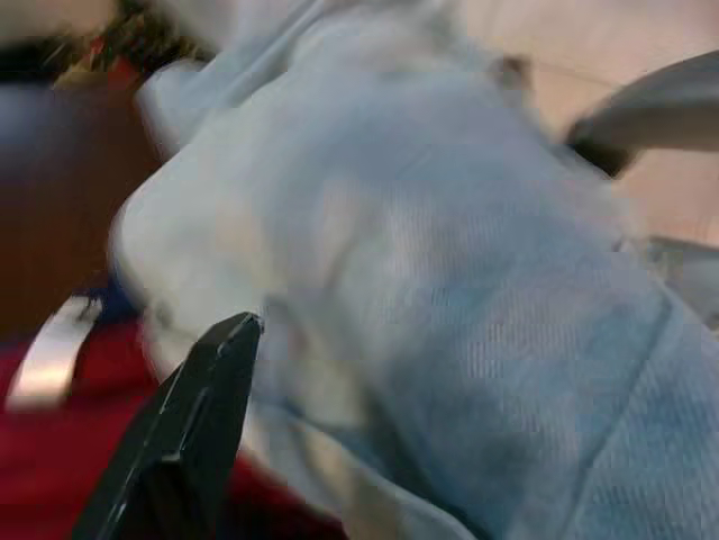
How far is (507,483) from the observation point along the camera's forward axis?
0.08 m

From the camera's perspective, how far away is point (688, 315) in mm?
81

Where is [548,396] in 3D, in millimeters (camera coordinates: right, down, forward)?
(31, 22, 78)

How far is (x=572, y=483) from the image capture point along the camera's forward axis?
72 mm

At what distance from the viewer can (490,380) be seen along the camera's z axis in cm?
8.3

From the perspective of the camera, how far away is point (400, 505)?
0.289ft

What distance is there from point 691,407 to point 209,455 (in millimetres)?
80

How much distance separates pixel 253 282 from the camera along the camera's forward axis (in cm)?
13.1

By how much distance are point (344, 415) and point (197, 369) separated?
0.132 ft

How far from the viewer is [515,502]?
76mm

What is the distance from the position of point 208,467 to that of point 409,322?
4.6 centimetres

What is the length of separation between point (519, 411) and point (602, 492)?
16 mm

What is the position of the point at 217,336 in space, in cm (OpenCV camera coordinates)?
(-3.0, 1.5, 9.6)

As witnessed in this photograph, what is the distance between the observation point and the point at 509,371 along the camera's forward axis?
3.26 inches

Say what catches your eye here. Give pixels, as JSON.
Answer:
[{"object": "denim", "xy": [472, 293]}]
